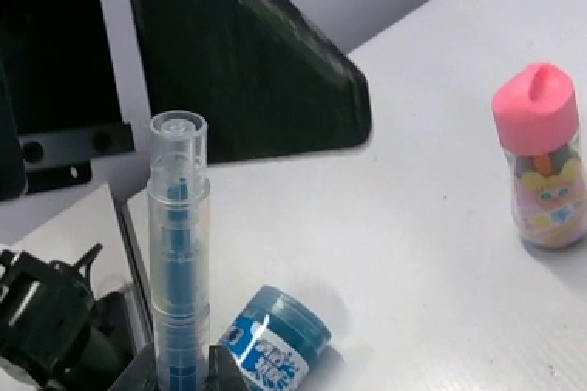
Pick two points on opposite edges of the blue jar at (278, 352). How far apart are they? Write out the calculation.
Actual size ≈ 6.3 cm
Edges: (235, 318), (307, 375)
Size in pixels = √((307 - 235)² + (375 - 318)²) = 92 px
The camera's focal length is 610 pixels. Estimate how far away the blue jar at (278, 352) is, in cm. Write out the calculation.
Distance from the camera = focal length × actual size / size in pixels = 610 × 6.3 / 92 = 41.8 cm
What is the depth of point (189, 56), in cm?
13.7
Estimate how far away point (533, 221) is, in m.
0.392
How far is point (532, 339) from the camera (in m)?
0.380
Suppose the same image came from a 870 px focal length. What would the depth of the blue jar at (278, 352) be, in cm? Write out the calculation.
Distance from the camera = focal length × actual size / size in pixels = 870 × 6.3 / 92 = 59.6 cm
